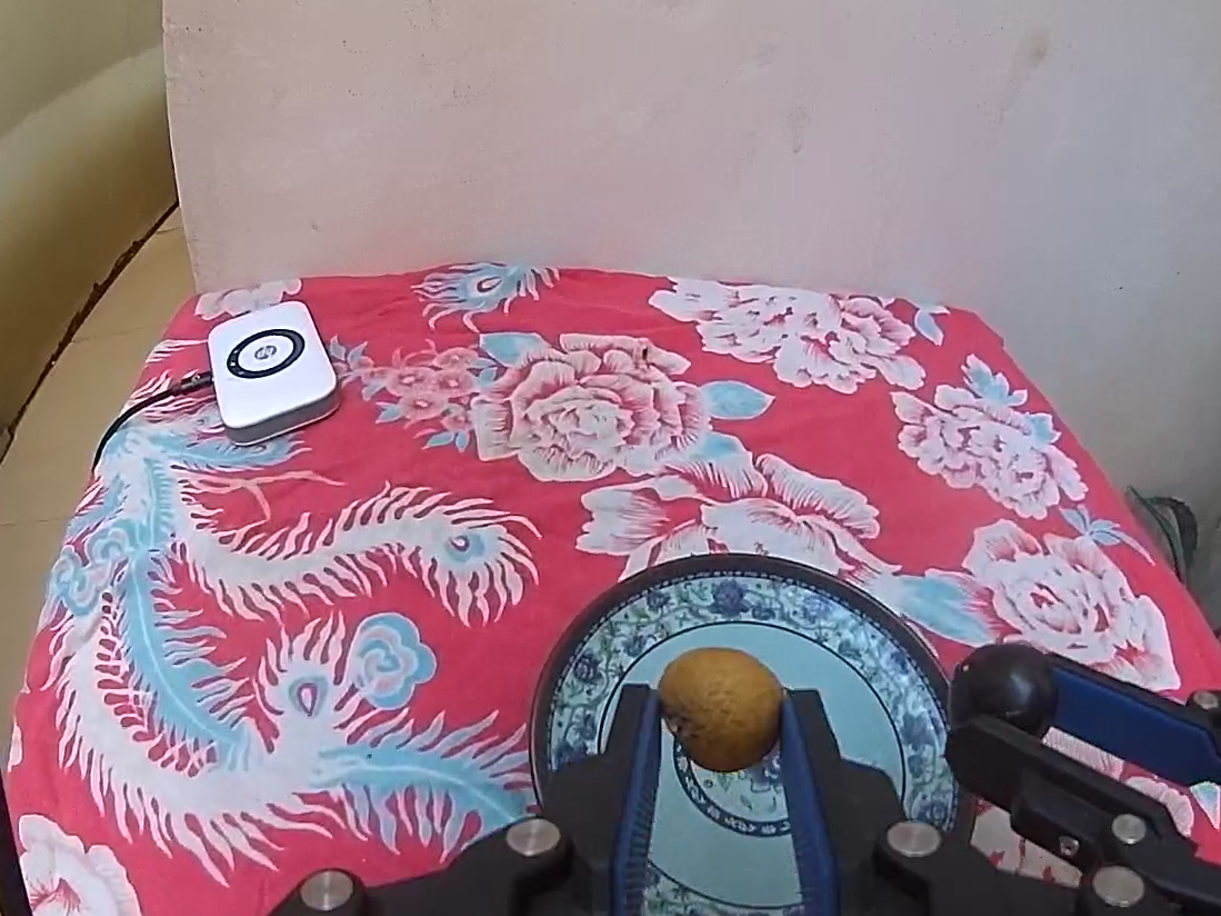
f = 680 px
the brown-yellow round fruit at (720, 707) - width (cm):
2.1
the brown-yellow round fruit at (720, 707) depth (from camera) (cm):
11.7
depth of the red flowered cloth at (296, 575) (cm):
22.0
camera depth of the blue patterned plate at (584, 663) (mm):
217
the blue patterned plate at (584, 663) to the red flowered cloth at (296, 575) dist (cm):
11.6
